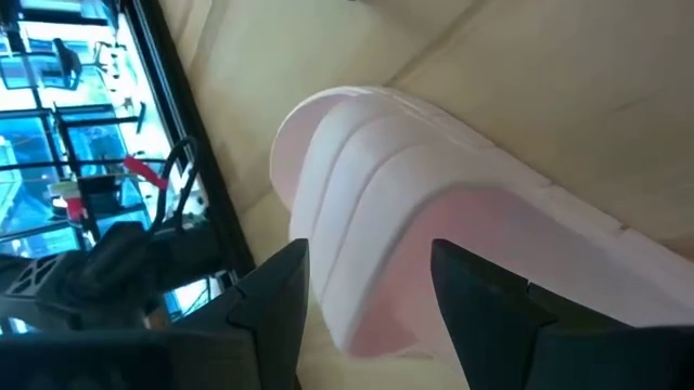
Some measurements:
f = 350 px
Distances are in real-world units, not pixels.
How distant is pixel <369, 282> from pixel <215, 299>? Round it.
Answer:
7 cm or so.
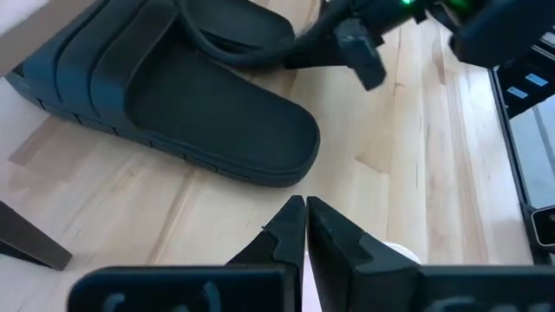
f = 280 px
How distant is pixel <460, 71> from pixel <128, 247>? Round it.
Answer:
59 cm or so.
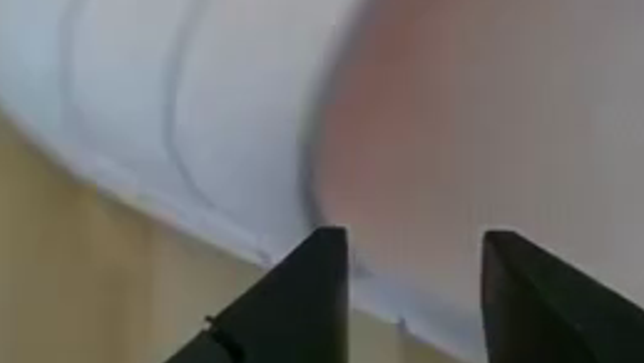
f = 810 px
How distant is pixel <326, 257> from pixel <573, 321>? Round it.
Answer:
3 cm or so.
